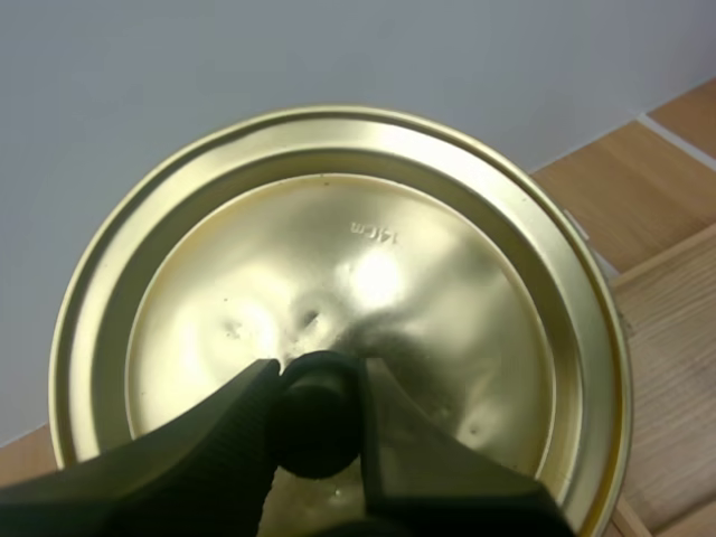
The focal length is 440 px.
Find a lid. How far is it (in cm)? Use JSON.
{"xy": [359, 232], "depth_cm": 14.0}
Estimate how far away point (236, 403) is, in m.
0.092
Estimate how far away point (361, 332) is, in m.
0.138
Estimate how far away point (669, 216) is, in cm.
40.5
